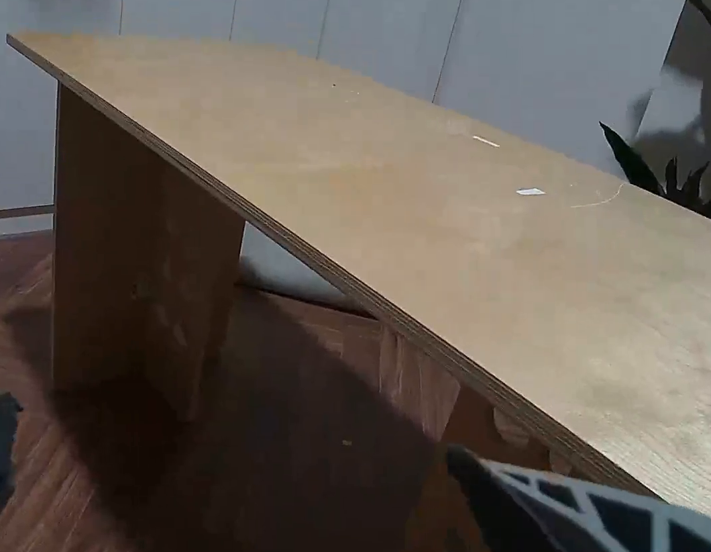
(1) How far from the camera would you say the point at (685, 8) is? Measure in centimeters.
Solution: 157.7 centimeters or so.
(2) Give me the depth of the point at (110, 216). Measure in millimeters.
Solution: Its depth is about 1299 millimeters.
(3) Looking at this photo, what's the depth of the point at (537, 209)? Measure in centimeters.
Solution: It's roughly 71.6 centimeters from the lens.
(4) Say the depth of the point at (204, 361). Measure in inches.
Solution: It's 54.0 inches away.
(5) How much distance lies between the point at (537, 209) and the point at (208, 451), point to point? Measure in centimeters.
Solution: approx 91.6 centimeters
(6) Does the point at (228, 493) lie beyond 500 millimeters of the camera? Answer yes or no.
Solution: yes
